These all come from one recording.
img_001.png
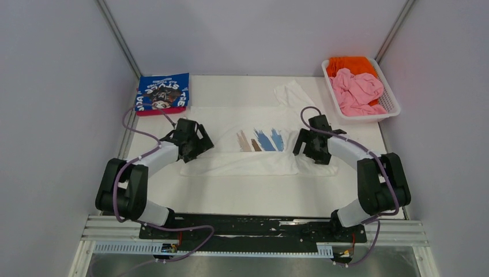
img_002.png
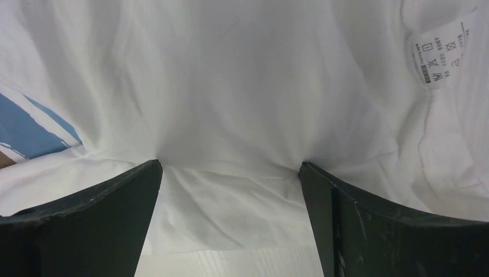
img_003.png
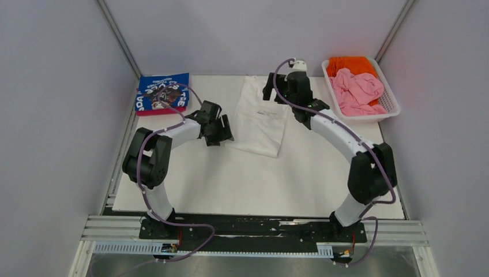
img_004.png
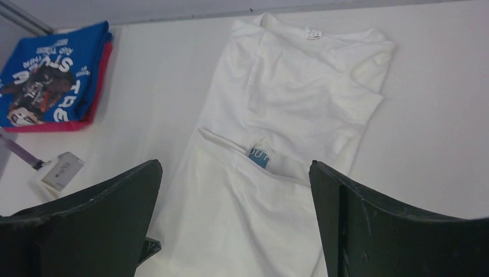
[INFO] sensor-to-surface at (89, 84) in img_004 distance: 46.6cm
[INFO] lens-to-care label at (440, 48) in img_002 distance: 10.8cm
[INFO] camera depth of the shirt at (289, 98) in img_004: 37.5cm
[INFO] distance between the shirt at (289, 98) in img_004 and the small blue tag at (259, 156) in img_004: 9.9cm
